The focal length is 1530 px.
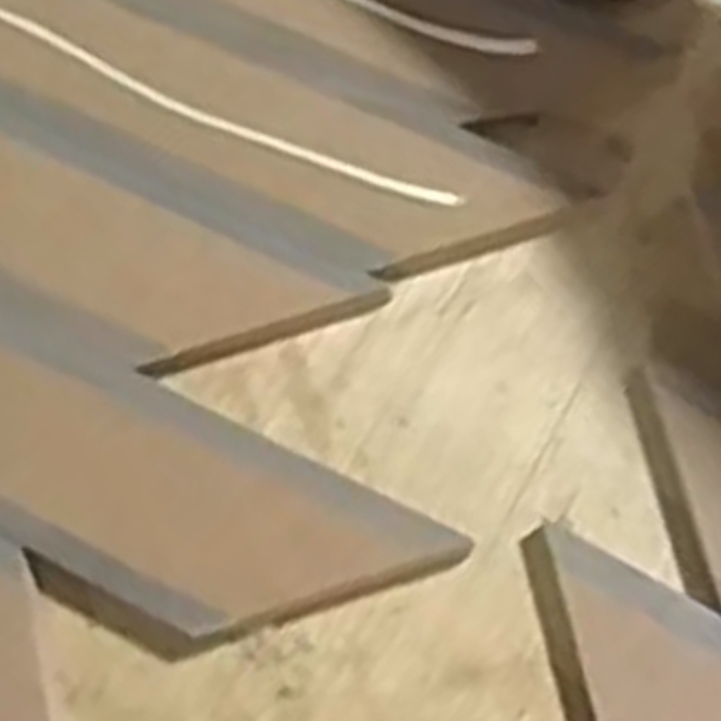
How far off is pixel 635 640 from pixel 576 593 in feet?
0.053

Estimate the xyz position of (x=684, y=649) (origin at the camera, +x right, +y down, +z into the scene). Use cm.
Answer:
(6.9, 6.1, 32.6)

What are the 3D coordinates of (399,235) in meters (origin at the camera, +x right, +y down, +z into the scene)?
(0.009, -0.030, 0.369)

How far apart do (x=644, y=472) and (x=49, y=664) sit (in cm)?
13.7

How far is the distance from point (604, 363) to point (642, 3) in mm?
100

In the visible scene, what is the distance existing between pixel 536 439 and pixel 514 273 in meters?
0.042

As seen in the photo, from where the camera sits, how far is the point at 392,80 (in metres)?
0.383

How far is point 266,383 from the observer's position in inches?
14.51

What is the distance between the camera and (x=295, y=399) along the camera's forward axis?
14.38 inches

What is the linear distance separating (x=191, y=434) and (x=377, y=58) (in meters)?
0.106

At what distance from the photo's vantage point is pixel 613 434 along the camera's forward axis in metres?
0.353

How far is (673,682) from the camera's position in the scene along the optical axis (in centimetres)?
32.4

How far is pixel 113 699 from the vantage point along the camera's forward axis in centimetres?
34.8

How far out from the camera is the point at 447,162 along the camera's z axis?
0.372 metres

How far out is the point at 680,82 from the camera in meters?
0.380

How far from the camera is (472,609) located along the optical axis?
343 millimetres

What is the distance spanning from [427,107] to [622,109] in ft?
0.162

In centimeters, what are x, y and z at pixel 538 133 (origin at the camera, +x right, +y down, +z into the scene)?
(4.4, -5.7, 37.7)
